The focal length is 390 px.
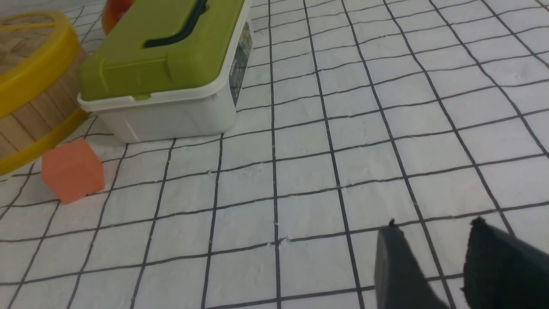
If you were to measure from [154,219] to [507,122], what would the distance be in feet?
0.968

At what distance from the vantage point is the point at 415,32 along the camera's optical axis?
0.428 meters

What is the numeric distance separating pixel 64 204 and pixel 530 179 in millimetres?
382

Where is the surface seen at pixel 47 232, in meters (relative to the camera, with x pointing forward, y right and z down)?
(0.340, -0.204, 0.062)

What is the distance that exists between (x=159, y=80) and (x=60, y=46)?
0.151 m

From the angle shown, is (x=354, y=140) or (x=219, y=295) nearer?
(x=219, y=295)

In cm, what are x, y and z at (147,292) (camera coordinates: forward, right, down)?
(27.5, -9.5, 9.2)

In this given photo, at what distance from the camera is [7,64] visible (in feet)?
1.294

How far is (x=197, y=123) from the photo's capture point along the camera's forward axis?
36.5 centimetres

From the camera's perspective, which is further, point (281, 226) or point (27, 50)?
point (27, 50)

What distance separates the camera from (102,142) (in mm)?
409

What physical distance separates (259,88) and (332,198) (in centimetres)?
17.7

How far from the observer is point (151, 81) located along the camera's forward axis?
33.0cm

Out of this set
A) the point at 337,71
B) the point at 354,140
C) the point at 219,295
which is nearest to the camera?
the point at 219,295

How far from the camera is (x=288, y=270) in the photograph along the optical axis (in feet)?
0.866

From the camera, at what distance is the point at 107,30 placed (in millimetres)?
488

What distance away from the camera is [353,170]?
312mm

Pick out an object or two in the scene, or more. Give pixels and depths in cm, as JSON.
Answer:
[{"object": "basket", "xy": [25, 116], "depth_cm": 38.5}]
